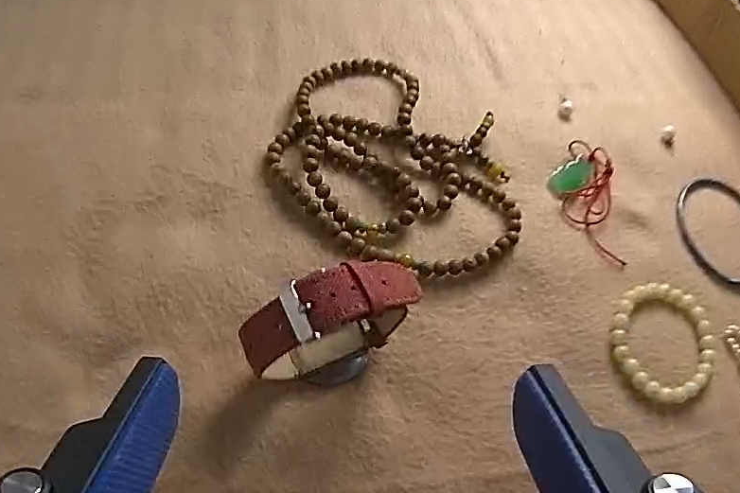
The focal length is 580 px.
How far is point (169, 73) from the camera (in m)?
0.295
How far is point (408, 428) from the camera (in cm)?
21.0
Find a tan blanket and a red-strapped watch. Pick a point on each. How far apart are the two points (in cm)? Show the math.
Tan blanket: at (14, 192), depth ≈ 24.4 cm
Red-strapped watch: at (340, 311), depth ≈ 17.9 cm
Difference across the image ≈ 15.8 cm
Depth difference = 24.4 − 17.9 = 6.5 cm
Total distance = √(difference across the image² + depth difference²) = √(15.8² + 6.5²) = 17.1 cm
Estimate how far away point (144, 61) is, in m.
0.298
